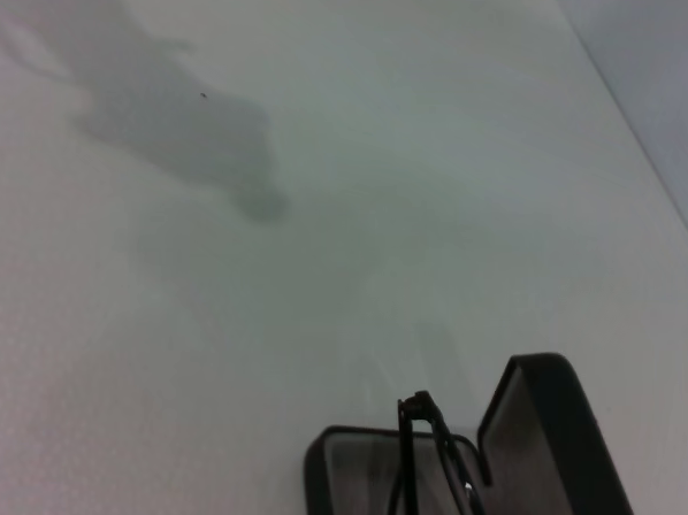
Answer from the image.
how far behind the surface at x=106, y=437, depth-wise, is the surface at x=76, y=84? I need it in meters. 0.071
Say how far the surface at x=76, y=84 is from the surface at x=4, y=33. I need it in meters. 0.036
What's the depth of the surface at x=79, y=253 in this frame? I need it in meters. 0.257
